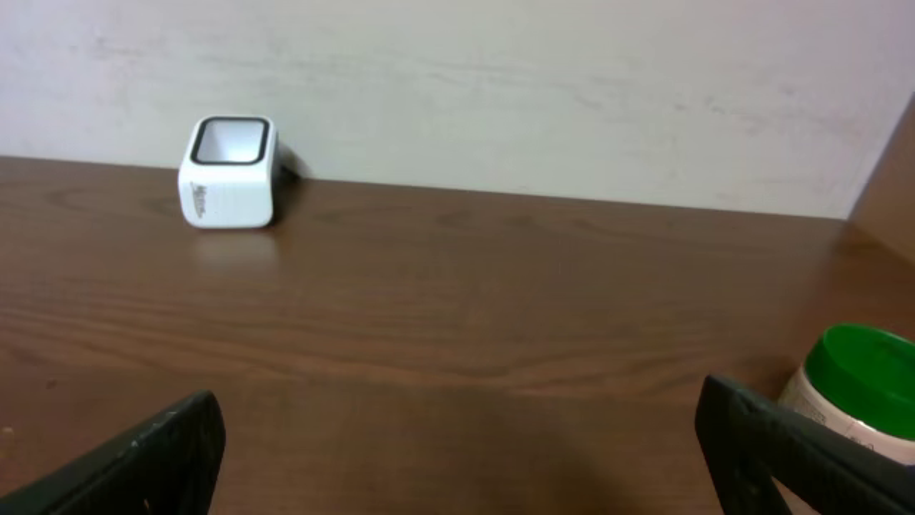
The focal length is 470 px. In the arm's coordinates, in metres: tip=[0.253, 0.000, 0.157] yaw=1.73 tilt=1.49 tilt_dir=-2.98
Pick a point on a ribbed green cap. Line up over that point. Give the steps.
Ribbed green cap: at (859, 366)
Spot straight below the gripper: below the image
Offset right in the image ≈ 0.227 m
Offset up in the image ≈ 0.127 m
Image right, in the arm's axes = (cos(yaw), sin(yaw)) = (cos(1.73), sin(1.73)) = (-0.159, 0.987)
Image up, in the arm's axes = (-sin(yaw), cos(yaw)) = (-0.987, -0.159)
Move = offset right × image right + offset up × image up = 0.227 × (-0.159, 0.987) + 0.127 × (-0.987, -0.159) = (-0.161, 0.204) m
Target = tip + move = (0.253, 0.000) + (-0.161, 0.204) = (0.092, 0.204) m
Length of the move = √((-0.161)² + 0.204²) = 0.260 m
Lined up to begin with (within 0.02 m)? 0.260 ≥ 0.02, so no
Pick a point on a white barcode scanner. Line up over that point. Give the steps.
White barcode scanner: at (230, 166)
Spot straight below the gripper: below the image
Offset right in the image ≈ -0.219 m
Offset up in the image ≈ 0.375 m
Image right, in the arm's axes = (cos(yaw), sin(yaw)) = (cos(1.73), sin(1.73)) = (-0.159, 0.987)
Image up, in the arm's axes = (-sin(yaw), cos(yaw)) = (-0.987, -0.159)
Move = offset right × image right + offset up × image up = -0.219 × (-0.159, 0.987) + 0.375 × (-0.987, -0.159) = (-0.335, -0.276) m
Target = tip + move = (0.253, 0.000) + (-0.335, -0.276) = (-0.082, -0.276) m
Length of the move = √((-0.335)² + (-0.276)²) = 0.434 m
Lined up to begin with (within 0.02 m)? 0.434 ≥ 0.02, so no
